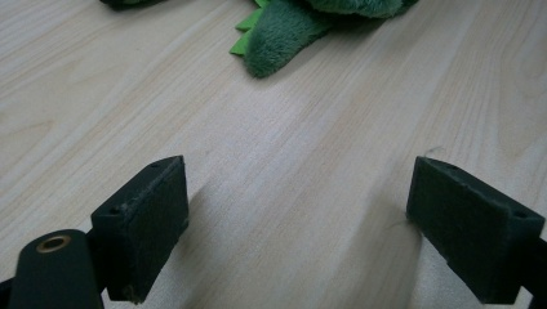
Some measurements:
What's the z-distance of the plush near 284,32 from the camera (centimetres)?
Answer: It's roughly 13 cm from the lens.
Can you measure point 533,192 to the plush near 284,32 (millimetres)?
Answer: Straight line: 121 mm.
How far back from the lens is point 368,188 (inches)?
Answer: That's 4 in.
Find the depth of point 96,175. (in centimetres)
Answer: That's 11 cm.
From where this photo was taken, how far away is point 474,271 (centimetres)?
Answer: Point 474,271 sits about 7 cm away.
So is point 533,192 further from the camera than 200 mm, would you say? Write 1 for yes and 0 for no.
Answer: 0
